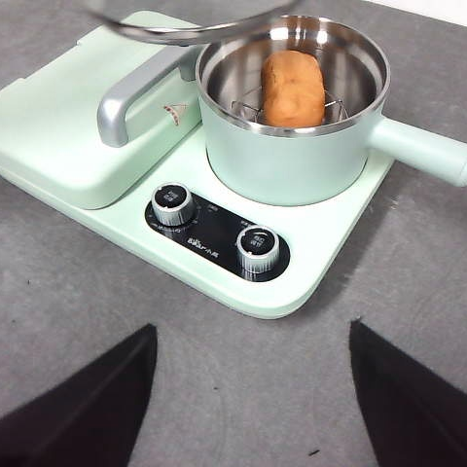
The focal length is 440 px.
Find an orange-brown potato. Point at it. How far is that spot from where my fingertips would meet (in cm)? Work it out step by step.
Where the fingertips would meet: pixel (254, 337), depth ≈ 12.3 cm
Orange-brown potato: pixel (294, 88), depth ≈ 34.9 cm
Ahead = object depth - fingertip depth = 34.9 - 12.3 = 22.6 cm
Right of the fingertips ≈ 3.3 cm
Down from the fingertips ≈ -14.4 cm
Total distance = √(ahead² + right² + down²) = √(22.6² + 3.3² + (-14.4)²) = 27.0 cm
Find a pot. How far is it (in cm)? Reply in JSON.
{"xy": [292, 146], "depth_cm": 32.4}
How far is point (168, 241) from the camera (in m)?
0.36
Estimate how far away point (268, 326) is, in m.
0.37
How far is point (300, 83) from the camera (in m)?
0.35
